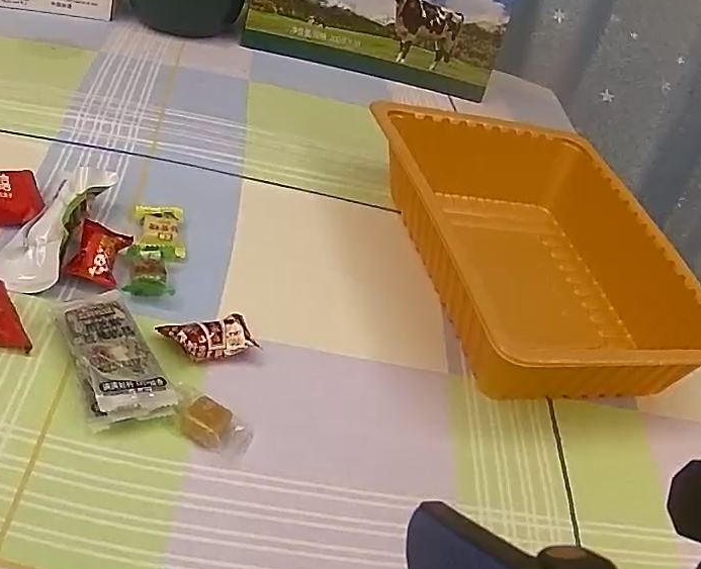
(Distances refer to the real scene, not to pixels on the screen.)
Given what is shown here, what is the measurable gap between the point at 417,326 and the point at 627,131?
0.751m

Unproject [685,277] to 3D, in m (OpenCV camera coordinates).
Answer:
(0.255, -0.008, 0.531)

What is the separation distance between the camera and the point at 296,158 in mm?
622

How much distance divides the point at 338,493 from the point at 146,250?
194 mm

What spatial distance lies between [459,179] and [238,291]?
0.249 m

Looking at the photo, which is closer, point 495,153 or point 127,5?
point 495,153

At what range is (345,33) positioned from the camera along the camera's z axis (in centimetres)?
78.4

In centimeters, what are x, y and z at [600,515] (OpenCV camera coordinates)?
(15.4, 13.2, 41.9)

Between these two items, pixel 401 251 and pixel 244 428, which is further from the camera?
pixel 401 251

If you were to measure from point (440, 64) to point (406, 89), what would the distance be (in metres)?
0.051

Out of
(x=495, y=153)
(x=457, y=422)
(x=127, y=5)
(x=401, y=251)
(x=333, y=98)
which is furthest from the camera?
(x=127, y=5)

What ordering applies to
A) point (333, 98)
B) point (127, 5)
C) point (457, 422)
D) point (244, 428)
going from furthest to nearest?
1. point (127, 5)
2. point (333, 98)
3. point (457, 422)
4. point (244, 428)

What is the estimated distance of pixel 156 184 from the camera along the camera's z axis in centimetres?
53.7

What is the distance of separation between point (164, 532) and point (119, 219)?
0.797 ft

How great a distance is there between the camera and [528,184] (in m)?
0.657

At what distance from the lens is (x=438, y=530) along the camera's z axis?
5.10 inches

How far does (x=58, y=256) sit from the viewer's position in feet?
1.355

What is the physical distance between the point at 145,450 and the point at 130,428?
0.015 meters

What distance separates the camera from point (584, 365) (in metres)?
0.418

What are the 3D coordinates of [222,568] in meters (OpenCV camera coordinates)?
(-0.054, 0.128, 0.321)

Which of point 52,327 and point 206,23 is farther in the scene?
point 206,23

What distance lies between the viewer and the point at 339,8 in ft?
2.513

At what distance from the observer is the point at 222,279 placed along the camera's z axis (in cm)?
47.7
